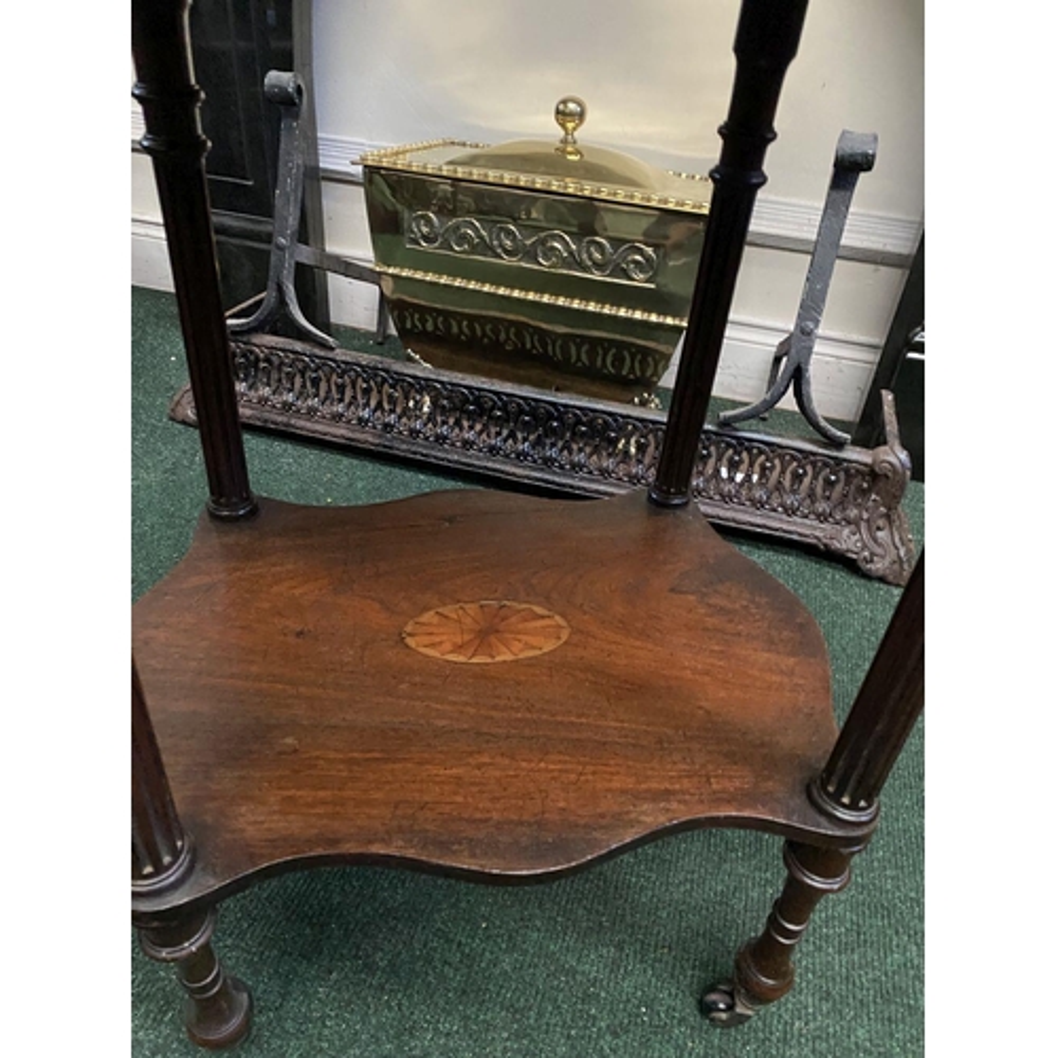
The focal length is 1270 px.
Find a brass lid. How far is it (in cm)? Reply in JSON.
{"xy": [555, 168], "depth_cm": 163.7}
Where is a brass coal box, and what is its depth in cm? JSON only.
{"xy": [538, 259], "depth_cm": 167.5}
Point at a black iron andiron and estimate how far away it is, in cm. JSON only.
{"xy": [815, 293], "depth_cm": 154.4}
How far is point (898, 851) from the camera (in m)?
1.26
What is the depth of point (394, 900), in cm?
119.0
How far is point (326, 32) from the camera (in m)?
1.97
